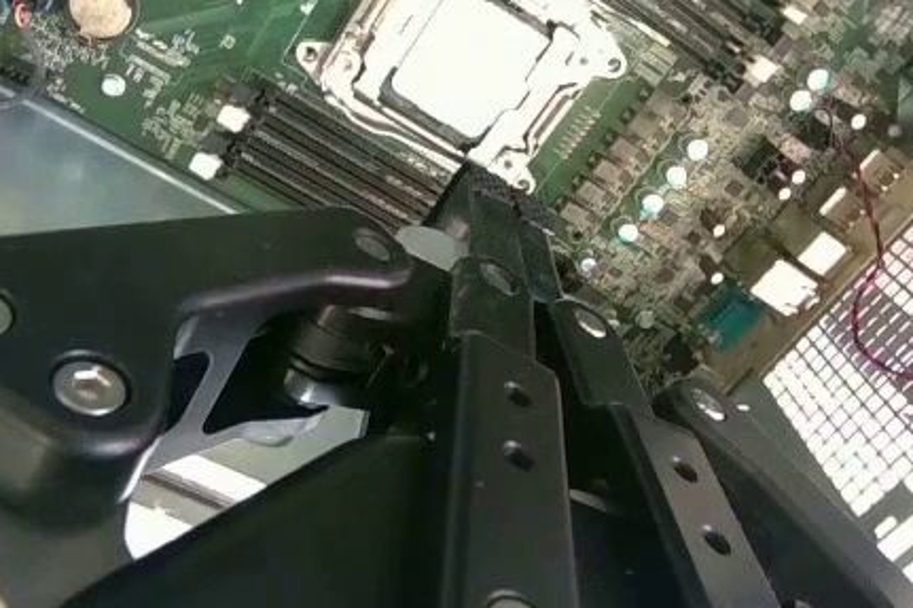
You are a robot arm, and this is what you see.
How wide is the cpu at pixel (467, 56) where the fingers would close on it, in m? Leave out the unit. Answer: 0.042
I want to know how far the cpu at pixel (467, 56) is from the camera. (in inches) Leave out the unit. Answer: 11.6
